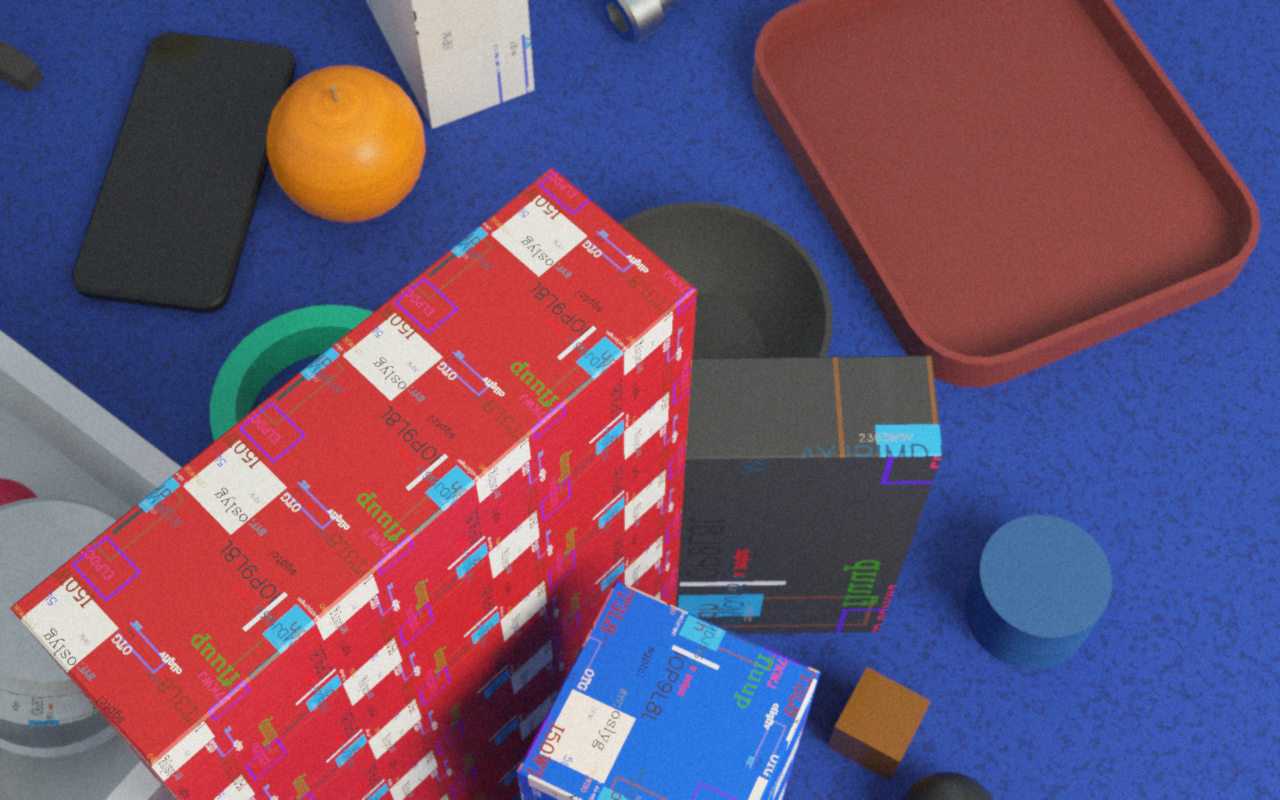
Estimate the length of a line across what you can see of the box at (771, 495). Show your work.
Physical size ≈ 8.6 cm
Edge pixels: (683, 495), (928, 495)
Size in the image = 928 − 683 = 245 px
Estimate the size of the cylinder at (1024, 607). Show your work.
Physical size ≈ 6.4 cm
Edge pixels: (993, 655), (1078, 527)
Size in the image = √((1078 − 993)² + (655 − 527)²) = 154 px
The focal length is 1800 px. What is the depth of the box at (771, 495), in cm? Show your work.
Depth = focal length × physical size ÷ size in the image = 1800 × 8.6 ÷ 245 = 63.2 cm
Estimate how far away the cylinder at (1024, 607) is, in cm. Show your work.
Depth = focal length × physical size ÷ size in the image = 1800 × 6.4 ÷ 154 = 74.8 cm
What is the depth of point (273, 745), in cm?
48.6
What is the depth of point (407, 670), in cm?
52.7
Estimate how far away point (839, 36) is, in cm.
89.9
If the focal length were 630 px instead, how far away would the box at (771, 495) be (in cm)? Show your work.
Depth = focal length × physical size ÷ size in the image = 630 × 8.6 ÷ 245 = 22.1 cm
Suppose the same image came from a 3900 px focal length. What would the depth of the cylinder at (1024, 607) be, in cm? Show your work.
Depth = focal length × physical size ÷ size in the image = 3900 × 6.4 ÷ 154 = 162.1 cm
